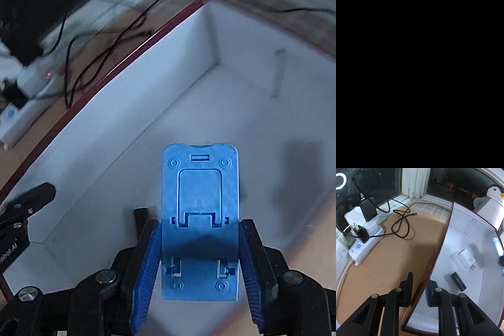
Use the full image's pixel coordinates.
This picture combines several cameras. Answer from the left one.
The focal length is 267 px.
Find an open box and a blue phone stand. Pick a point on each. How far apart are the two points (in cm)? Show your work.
Open box: pixel (95, 135), depth ≈ 22.9 cm
Blue phone stand: pixel (200, 204), depth ≈ 12.0 cm
Offset in the image plane ≈ 10.4 cm
Depth offset = 22.9 - 12.0 = 10.9 cm
Straight-line distance = √(offset in the image plane² + depth offset²) = √(10.4² + 10.9²) = 15.1 cm
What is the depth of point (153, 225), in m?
0.112
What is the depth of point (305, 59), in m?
0.196
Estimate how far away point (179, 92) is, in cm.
29.3
